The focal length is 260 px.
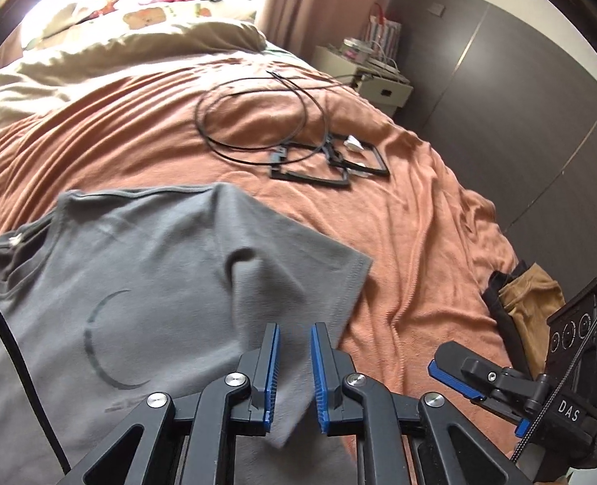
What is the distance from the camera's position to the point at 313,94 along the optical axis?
1.361ft

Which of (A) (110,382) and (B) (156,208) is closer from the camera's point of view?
(A) (110,382)

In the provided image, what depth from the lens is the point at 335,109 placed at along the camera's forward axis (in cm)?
41.1

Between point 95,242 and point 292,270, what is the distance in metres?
0.208

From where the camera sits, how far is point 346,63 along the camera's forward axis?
3.128 ft

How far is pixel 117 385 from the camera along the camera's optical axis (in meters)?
0.137

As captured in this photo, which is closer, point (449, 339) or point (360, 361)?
point (360, 361)

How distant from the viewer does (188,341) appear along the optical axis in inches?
6.83

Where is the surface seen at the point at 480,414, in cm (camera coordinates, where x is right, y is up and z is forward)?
(20.8, -18.5, 18.4)

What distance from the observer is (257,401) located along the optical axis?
6.7 cm

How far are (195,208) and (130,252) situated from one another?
82mm

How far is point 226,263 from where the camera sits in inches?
8.38

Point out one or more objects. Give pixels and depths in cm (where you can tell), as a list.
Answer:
- grey cotton T-shirt (133, 291): 18.8 cm
- coiled black cable (258, 116)
- white bedside cabinet (374, 83): 99.6 cm
- beige pillow (116, 54)

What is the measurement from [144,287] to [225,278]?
0.074 metres

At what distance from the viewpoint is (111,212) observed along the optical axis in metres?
0.231

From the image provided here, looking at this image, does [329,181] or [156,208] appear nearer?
[156,208]

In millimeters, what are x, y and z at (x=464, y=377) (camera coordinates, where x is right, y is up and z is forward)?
(113, -87, 128)

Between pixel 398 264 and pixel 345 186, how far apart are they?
0.425ft
